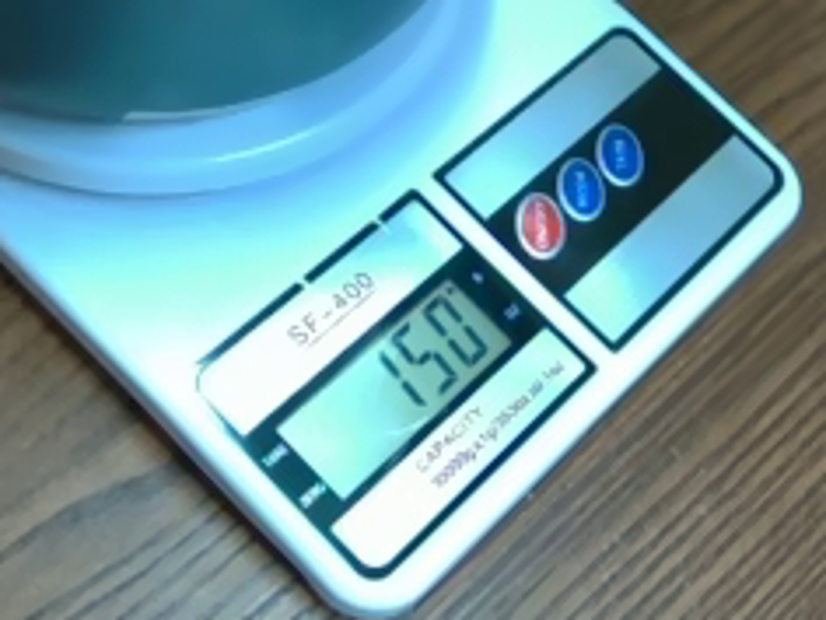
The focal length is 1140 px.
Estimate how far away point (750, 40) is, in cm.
30.7
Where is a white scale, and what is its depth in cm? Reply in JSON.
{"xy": [383, 264], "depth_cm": 24.1}
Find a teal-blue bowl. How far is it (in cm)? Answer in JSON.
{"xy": [166, 33], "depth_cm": 18.4}
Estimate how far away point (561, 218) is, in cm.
25.3
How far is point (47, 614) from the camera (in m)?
0.223
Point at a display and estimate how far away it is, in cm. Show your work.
Location: (432, 352)
Edge pixels: (310, 460), (477, 310)
Size in the image = √((477 - 310)² + (460 - 310)²) = 224 px
Physical size ≈ 4.8 cm
Depth = focal length · physical size / size in the image = 1140 · 4.8 / 224 = 24.4 cm
